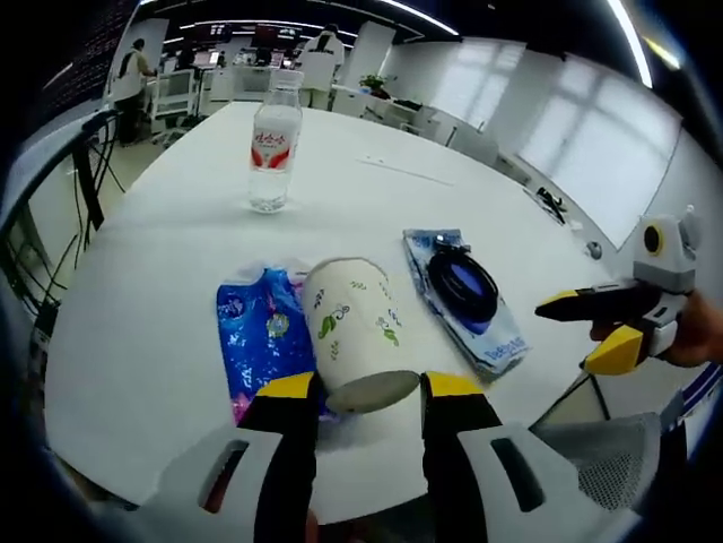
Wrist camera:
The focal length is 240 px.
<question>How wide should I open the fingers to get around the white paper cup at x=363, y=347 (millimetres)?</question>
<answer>51 millimetres.</answer>
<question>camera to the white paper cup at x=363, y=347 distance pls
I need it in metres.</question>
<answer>0.112 metres.</answer>
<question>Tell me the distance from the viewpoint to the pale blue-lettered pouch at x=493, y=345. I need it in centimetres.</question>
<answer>23.2 centimetres.</answer>
